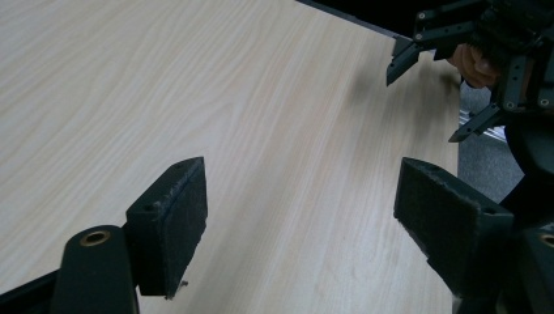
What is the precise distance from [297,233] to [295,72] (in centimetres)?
18.8

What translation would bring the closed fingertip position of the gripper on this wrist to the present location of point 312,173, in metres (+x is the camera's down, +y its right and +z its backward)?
(0.007, 0.023, -0.149)

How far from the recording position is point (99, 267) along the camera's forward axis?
5.6 centimetres

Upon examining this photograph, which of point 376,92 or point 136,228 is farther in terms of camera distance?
point 376,92

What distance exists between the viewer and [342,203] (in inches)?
9.89

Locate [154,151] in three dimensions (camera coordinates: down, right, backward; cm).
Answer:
(-0.5, -10.8, -25.0)

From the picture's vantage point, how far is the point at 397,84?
0.346 m

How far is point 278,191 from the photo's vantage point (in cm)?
24.8

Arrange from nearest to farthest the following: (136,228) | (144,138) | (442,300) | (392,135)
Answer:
(136,228), (442,300), (144,138), (392,135)

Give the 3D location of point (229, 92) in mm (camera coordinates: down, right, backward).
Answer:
(-68, -50, -298)

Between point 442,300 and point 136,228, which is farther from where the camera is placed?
point 442,300

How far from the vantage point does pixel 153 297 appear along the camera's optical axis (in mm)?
191

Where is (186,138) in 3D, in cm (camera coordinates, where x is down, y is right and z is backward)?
(-1.8, -8.4, -26.2)

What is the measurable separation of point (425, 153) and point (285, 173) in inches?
6.03

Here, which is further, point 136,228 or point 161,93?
point 161,93

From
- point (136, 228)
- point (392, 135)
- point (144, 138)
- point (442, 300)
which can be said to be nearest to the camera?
point (136, 228)

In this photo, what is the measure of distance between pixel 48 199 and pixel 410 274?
289 mm

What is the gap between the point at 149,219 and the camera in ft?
0.218

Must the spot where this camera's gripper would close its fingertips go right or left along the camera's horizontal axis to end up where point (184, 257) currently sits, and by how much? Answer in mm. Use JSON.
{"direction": "left", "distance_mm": 36}

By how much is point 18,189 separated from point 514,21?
0.421 metres

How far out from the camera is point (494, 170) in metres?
1.210

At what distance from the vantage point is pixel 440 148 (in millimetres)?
303

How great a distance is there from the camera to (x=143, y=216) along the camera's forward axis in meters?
0.066

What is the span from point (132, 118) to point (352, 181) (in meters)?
0.213

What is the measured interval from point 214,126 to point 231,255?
4.83 inches

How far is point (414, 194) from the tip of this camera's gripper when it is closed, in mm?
42

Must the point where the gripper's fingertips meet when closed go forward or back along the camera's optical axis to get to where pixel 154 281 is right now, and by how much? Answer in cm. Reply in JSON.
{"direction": "back", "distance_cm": 4.4}
